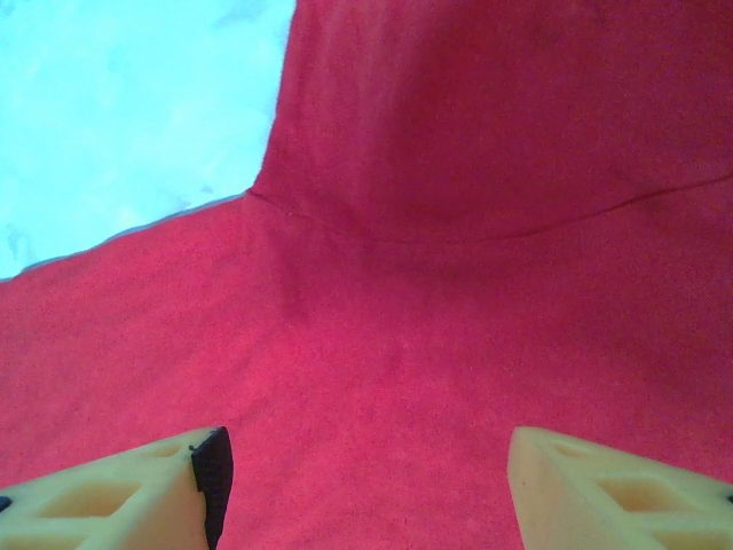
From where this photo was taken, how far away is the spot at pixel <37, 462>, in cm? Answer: roughly 20.6 centimeters
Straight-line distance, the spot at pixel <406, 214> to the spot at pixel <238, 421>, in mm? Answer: roughly 94 millimeters
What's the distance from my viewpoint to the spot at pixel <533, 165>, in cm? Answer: roughly 12.2 centimeters
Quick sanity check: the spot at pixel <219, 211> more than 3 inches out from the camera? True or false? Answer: true
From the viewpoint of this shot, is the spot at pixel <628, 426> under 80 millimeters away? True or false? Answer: false
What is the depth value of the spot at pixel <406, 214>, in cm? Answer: roughly 13.6 centimeters
